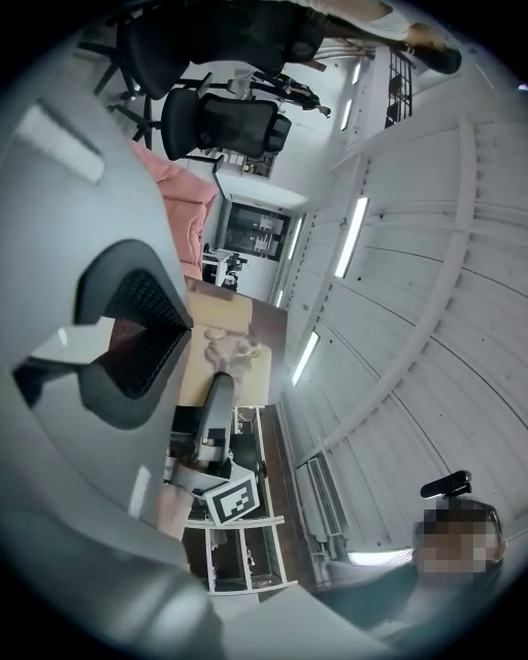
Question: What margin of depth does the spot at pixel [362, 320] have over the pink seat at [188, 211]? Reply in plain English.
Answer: by 1.36 meters

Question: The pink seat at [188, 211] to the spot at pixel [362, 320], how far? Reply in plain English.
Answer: Close to 2.39 meters.

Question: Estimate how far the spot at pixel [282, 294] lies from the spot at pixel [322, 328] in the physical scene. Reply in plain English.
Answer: Around 2.29 meters, point to point.

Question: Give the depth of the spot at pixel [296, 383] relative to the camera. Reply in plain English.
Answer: About 2.99 meters.

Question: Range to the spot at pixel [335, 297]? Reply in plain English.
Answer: Somewhere near 2.77 meters.

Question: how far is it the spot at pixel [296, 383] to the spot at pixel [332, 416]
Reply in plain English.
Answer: Just about 0.94 meters.

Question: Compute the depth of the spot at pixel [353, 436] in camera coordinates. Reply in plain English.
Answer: 1.77 meters from the camera.

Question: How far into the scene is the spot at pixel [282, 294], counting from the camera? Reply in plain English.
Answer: Estimated at 4.98 meters.

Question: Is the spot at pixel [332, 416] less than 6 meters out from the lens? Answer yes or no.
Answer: yes

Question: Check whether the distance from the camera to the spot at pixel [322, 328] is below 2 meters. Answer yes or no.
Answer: no

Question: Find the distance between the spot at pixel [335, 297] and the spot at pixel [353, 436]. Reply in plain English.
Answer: 2.35 meters or so.

